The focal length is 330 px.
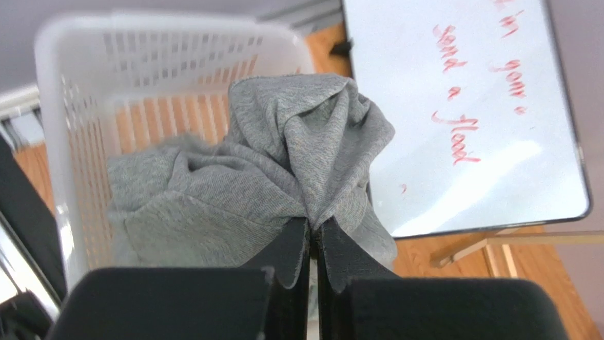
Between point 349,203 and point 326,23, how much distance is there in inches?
19.42

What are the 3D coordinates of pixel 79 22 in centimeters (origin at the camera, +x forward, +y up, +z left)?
(30.4, 13.2, 19.9)

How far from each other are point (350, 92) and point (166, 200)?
9.6cm

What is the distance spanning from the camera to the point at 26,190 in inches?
14.09

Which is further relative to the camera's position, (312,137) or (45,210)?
(45,210)

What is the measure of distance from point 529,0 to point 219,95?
476 mm

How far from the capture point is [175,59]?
382 mm

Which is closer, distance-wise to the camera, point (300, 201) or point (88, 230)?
point (300, 201)

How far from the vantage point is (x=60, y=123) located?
0.286 meters

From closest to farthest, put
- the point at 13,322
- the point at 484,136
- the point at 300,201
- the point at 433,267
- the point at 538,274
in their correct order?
the point at 300,201
the point at 13,322
the point at 484,136
the point at 433,267
the point at 538,274

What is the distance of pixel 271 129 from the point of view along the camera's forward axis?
14.7cm

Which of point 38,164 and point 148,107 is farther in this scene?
point 148,107

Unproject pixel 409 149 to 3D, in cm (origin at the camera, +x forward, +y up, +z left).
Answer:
(48.9, 3.0, -16.1)

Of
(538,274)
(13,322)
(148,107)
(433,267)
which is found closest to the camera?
(13,322)

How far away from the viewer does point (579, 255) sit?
2.158 ft

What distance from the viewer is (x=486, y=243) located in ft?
1.912

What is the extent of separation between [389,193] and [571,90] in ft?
1.203

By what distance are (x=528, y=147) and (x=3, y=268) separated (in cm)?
63.5

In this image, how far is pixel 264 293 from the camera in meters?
0.034

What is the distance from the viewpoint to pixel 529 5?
1.557 feet

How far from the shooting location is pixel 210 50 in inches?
15.24

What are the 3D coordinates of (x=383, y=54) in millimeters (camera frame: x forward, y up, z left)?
(512, 180, -127)

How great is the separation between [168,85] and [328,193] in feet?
1.158
